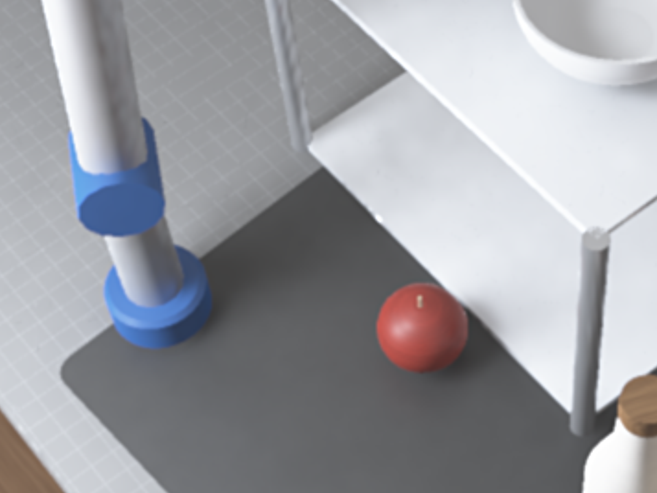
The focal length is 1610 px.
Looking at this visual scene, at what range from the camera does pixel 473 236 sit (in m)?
1.202

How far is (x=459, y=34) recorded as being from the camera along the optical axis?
102.2cm

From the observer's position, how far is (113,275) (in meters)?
1.178

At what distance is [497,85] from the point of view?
99.5cm

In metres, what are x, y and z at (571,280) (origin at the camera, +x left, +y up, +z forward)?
(-0.177, -0.025, 1.171)

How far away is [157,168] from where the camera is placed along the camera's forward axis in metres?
1.058

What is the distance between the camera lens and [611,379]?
1.121 m

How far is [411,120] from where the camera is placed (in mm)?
1270

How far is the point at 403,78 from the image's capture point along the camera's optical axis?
1296 mm

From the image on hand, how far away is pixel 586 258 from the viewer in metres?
0.930
